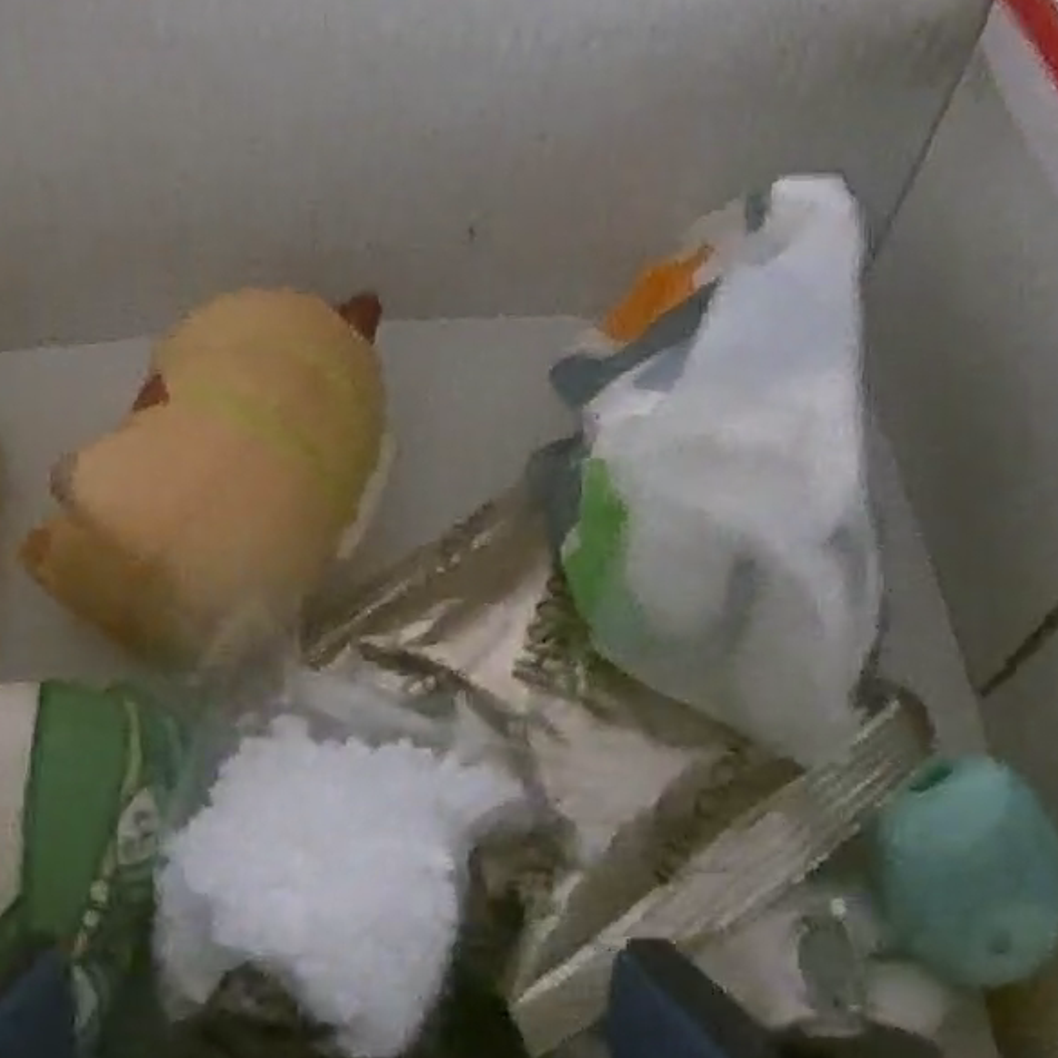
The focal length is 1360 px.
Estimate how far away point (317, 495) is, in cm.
21.2
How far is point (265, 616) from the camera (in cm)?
20.4
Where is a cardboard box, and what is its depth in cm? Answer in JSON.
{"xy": [254, 142], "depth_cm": 22.8}
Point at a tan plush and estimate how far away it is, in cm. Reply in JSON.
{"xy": [227, 486], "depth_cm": 20.2}
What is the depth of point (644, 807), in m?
0.187
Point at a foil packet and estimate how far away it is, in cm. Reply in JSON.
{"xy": [634, 794], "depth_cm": 18.7}
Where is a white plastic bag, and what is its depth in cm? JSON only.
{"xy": [743, 504], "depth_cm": 16.3}
